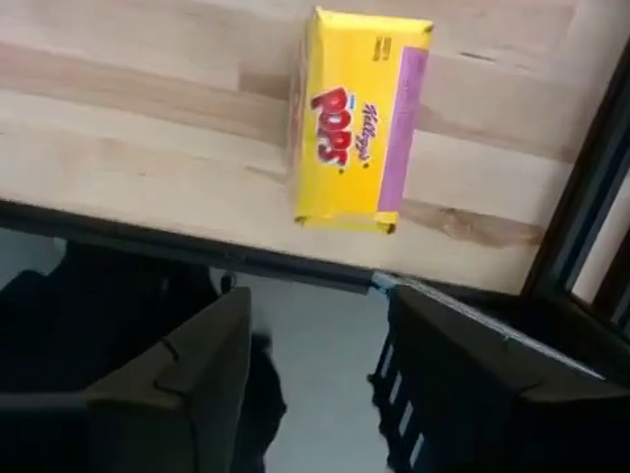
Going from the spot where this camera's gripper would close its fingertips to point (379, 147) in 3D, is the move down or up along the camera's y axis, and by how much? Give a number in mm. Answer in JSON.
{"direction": "up", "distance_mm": 48}

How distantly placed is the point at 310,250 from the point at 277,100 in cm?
10.2

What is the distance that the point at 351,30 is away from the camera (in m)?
0.133

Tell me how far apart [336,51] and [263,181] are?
14.8 centimetres

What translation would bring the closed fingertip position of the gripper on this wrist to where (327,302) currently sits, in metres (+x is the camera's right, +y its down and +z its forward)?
(0.004, 0.030, 0.203)

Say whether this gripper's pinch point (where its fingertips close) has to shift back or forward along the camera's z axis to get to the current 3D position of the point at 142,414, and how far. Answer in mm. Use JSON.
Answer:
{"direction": "back", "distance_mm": 64}

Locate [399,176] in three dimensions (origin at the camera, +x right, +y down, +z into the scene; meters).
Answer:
(0.030, -0.021, 0.155)

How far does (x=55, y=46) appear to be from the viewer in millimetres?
238

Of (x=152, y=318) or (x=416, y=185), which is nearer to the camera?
(x=416, y=185)

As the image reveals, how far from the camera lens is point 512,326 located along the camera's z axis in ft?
1.018

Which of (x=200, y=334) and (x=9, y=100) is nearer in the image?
(x=200, y=334)

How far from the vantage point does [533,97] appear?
268 millimetres

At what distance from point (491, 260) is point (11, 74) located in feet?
1.089

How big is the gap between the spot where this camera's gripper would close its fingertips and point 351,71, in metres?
0.076

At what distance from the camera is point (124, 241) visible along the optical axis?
28.2 centimetres

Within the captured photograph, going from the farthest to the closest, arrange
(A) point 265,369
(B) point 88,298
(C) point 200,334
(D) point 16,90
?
(A) point 265,369
(B) point 88,298
(D) point 16,90
(C) point 200,334

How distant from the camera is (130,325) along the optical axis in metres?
0.307

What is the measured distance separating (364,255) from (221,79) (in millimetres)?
148

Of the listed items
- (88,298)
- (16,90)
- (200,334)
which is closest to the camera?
(200,334)

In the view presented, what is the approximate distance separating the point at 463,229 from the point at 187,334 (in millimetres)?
255

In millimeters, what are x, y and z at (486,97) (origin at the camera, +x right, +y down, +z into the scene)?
(104, -85, 266)

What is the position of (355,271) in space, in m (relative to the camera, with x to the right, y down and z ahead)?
(0.028, 0.024, 0.304)

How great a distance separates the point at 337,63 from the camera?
137mm

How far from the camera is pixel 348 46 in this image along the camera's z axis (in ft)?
0.443

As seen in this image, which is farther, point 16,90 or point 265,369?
point 265,369

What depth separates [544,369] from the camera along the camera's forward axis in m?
0.066

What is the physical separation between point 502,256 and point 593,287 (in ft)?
0.242
